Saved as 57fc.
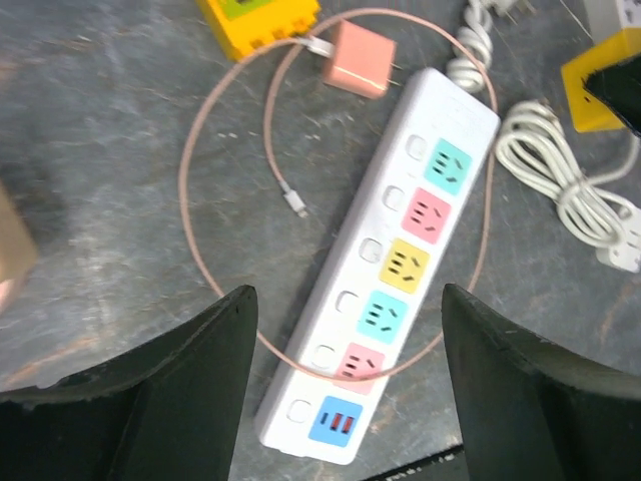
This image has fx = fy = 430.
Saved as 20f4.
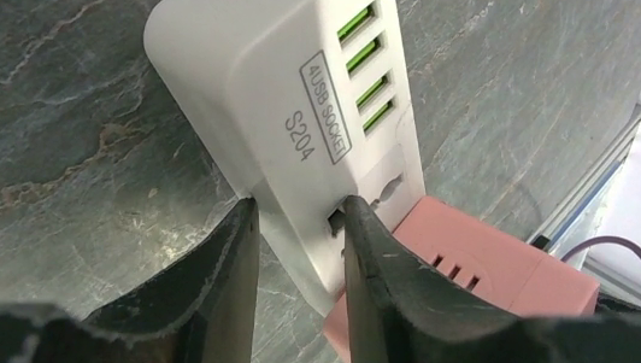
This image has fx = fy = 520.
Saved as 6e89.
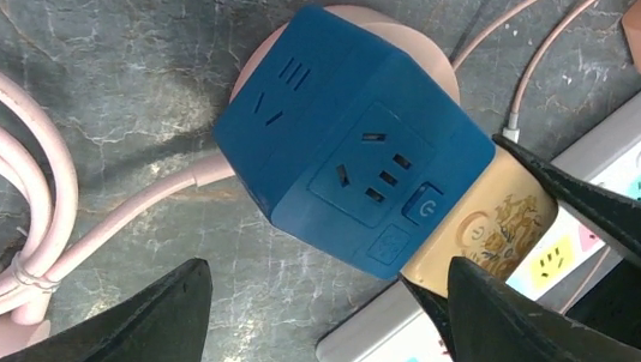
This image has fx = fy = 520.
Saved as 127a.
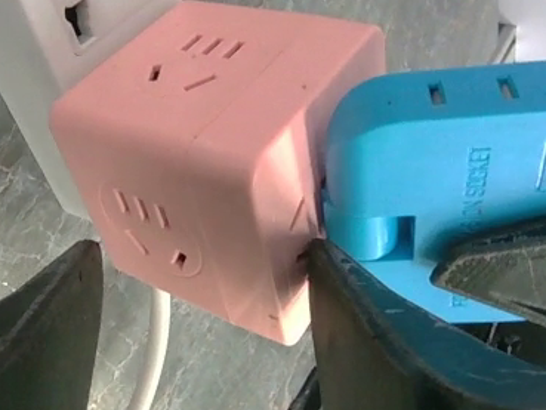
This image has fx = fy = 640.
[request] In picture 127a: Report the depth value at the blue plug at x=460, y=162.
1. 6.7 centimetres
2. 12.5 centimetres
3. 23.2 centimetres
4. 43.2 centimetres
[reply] 2
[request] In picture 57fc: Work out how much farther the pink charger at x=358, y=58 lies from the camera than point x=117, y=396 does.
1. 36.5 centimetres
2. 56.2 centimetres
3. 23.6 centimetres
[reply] 3
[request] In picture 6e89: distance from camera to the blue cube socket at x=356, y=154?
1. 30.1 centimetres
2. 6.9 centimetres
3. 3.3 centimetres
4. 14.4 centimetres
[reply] 4
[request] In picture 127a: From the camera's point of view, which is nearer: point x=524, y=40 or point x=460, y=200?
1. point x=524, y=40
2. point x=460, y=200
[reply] 2
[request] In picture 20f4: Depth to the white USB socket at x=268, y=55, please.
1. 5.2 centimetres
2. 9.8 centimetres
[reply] 2
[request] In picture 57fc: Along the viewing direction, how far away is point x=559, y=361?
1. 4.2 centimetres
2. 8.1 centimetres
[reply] 2
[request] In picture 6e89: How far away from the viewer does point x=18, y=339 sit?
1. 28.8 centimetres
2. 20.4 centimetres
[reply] 2
